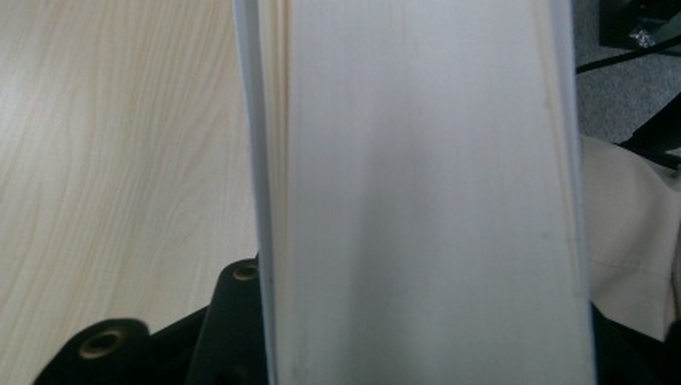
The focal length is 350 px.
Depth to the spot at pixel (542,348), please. 5.9 cm.
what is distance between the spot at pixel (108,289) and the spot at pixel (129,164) 10.2 cm.
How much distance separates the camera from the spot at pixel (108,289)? 26.7 cm.
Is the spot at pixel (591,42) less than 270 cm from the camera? Yes.
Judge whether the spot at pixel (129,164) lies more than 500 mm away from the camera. No.
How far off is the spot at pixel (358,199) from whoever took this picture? 6.2 cm.
